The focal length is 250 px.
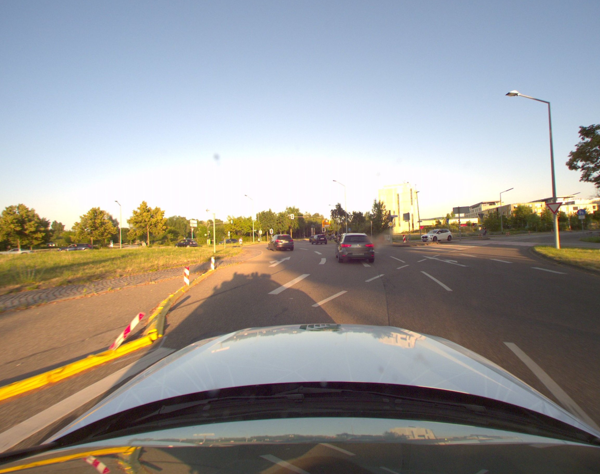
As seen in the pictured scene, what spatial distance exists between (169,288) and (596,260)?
15289 mm

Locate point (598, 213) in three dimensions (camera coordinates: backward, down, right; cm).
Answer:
(-2367, -239, 3062)

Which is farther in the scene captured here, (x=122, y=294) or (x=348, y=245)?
(x=348, y=245)

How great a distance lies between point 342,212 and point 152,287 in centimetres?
7029

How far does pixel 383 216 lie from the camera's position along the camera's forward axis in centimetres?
4547

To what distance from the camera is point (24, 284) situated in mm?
7521

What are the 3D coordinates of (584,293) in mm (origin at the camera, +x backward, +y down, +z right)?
(-5269, 1245, 6393)

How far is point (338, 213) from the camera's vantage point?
2970 inches

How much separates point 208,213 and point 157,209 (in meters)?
50.4

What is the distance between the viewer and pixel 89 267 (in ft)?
34.5

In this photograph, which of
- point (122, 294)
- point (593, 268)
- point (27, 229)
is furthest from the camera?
point (27, 229)

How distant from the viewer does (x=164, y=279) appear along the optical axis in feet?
28.3

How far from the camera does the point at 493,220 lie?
5748 centimetres

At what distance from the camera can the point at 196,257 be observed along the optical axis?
14.2 metres

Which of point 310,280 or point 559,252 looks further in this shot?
point 559,252

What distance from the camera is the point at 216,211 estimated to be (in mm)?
17516

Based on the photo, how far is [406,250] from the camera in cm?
1878

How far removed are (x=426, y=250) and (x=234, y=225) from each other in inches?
2568

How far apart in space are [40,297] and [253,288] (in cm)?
484

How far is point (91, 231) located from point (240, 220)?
1299 inches

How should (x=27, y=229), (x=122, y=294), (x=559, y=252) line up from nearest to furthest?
(x=122, y=294) < (x=559, y=252) < (x=27, y=229)

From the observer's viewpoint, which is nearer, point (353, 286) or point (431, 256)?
point (353, 286)

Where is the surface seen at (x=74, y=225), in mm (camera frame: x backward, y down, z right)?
(-55158, -2515, -45981)
